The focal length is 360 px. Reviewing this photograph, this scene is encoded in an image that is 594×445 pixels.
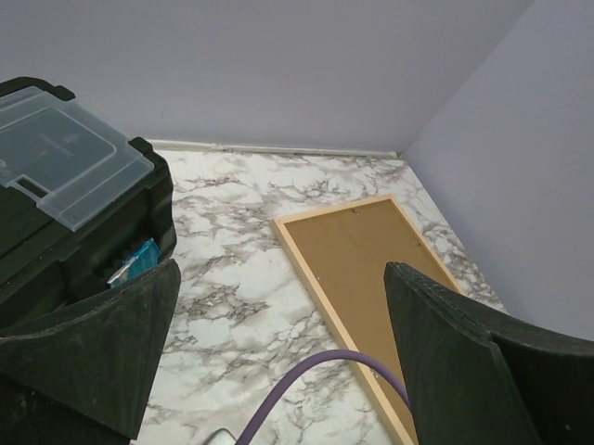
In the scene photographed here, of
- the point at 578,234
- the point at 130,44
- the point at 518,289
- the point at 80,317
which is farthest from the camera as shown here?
the point at 518,289

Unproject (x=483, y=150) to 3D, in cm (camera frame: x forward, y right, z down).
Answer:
(84.9, 43.2, -18.0)

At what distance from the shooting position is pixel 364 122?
0.862 m

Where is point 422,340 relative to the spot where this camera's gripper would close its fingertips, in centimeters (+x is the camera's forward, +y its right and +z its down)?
(-4.2, 4.3, 1.5)

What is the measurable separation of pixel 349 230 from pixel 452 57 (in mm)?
447

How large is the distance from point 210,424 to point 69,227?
0.937 feet

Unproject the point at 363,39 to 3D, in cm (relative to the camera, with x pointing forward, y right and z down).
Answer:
(65.4, 11.6, -34.0)

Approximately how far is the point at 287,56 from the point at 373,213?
0.360 m

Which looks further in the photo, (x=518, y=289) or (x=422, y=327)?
(x=518, y=289)

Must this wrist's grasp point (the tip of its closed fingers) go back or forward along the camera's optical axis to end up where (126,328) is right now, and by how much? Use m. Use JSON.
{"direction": "back", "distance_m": 0.048}

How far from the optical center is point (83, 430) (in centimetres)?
8.2

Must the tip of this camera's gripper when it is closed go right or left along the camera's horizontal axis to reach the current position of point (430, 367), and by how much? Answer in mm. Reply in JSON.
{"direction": "right", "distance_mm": 43}

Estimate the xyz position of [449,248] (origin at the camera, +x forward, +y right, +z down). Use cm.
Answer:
(84.9, 35.2, 5.2)

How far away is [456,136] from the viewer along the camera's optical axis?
904 mm

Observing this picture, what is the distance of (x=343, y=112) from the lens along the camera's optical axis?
2.631ft

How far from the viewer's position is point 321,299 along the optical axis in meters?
0.582

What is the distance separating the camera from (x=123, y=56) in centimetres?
51.8

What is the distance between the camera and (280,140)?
80.0cm

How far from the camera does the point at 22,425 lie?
65 millimetres

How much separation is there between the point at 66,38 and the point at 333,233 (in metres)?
0.505

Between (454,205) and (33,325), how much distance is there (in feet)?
3.146

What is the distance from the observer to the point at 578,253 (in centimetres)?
70.9

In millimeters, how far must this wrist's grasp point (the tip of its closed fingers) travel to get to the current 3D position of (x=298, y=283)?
461

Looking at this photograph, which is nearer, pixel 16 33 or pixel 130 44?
pixel 16 33

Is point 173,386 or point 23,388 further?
point 173,386

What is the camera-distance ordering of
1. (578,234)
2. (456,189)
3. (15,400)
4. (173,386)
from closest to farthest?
(15,400), (173,386), (578,234), (456,189)

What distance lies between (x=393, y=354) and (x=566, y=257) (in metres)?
0.435
